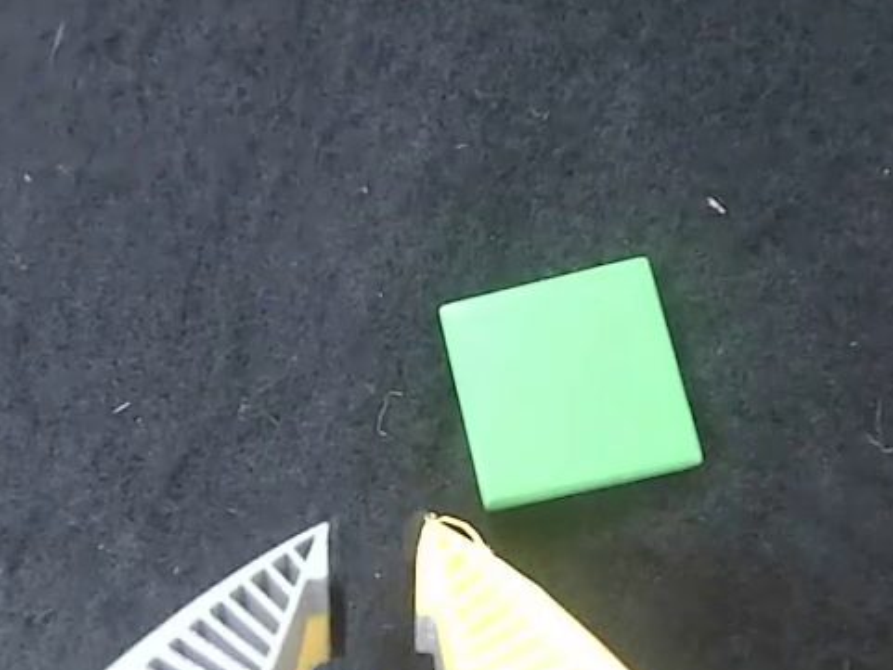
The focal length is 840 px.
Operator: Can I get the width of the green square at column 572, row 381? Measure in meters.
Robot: 0.035 meters
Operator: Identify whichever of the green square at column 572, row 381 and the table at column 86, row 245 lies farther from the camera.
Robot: the table
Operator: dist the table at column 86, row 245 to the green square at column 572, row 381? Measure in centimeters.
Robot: 9.5 centimeters
